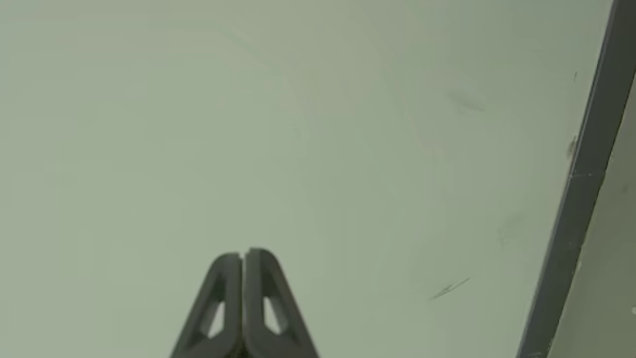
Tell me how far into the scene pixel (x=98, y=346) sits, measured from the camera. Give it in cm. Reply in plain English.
Seen from the camera, pixel (x=98, y=346) lies at a depth of 63.0 centimeters.
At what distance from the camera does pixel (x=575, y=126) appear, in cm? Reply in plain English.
Pixel (x=575, y=126) has a depth from the camera of 65.8 centimeters.
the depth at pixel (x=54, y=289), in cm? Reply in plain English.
Pixel (x=54, y=289) has a depth from the camera of 57.4 centimeters.
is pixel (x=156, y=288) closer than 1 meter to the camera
Yes.
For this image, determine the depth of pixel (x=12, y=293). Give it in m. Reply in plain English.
Pixel (x=12, y=293) appears at a camera distance of 0.560 meters.
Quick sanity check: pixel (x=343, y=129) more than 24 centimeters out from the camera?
Yes.
